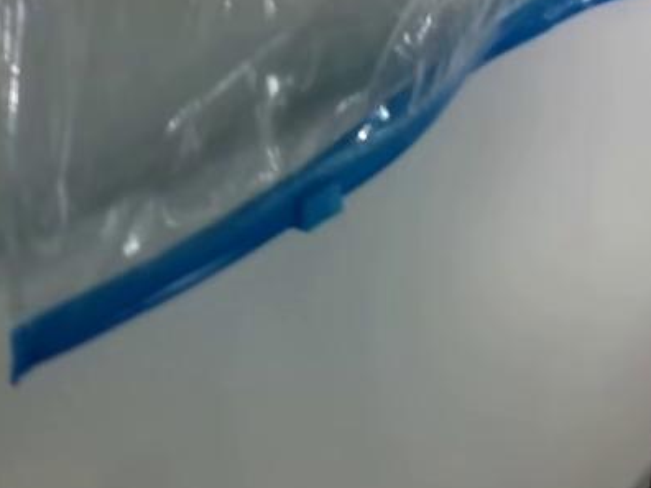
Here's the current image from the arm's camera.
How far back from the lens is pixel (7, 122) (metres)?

0.134m

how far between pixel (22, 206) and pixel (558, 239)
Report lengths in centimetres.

15.5cm

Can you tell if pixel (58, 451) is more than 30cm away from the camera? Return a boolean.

false

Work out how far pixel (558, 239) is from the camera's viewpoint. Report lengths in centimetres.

25.7cm

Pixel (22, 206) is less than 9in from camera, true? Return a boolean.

true

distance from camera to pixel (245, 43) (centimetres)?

16.6cm

